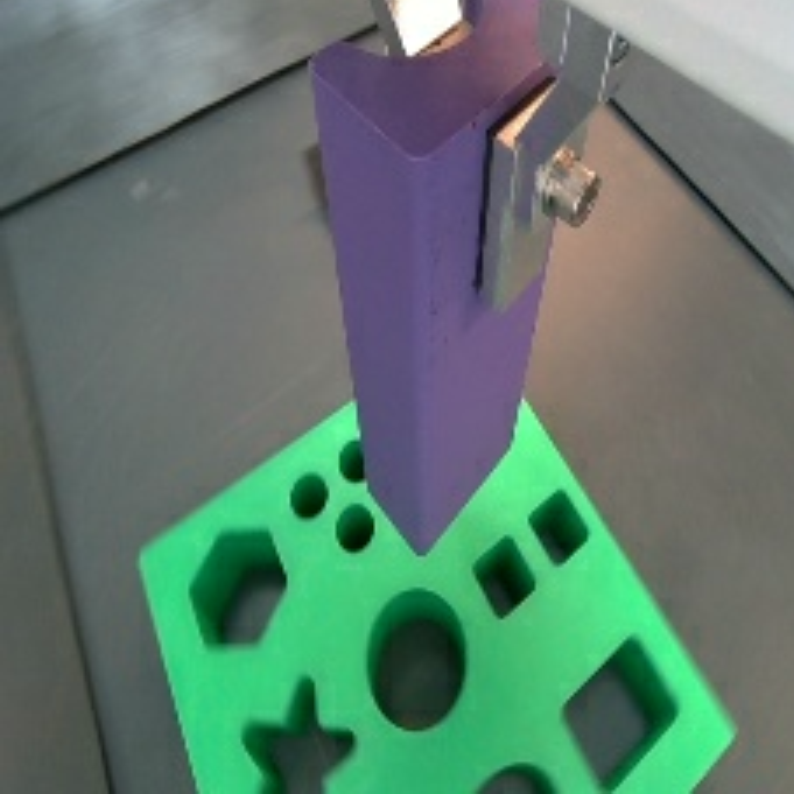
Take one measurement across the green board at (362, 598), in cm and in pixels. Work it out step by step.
Physical span ≈ 27.1 cm
Edge pixels: (148, 598), (648, 598)
Span in the image = 648 - 148 = 500 px
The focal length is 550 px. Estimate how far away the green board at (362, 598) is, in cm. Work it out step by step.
Depth = focal length × physical span / span in the image = 550 × 27.1 / 500 = 29.8 cm
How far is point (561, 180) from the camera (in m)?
0.117
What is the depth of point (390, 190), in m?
0.118
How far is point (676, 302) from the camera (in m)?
0.440
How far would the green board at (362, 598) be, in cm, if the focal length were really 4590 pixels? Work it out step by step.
Depth = focal length × physical span / span in the image = 4590 × 27.1 / 500 = 248.8 cm
